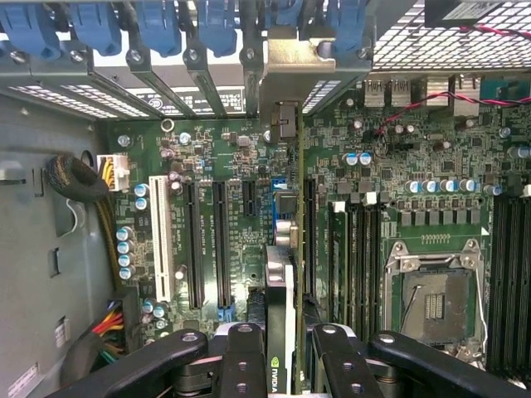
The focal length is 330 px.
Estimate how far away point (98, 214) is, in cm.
21.8
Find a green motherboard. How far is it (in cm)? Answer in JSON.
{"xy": [225, 166], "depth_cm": 22.8}
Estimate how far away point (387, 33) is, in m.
0.138
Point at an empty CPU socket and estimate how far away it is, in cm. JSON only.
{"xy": [436, 303], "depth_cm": 24.4}
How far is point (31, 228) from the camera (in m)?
0.155
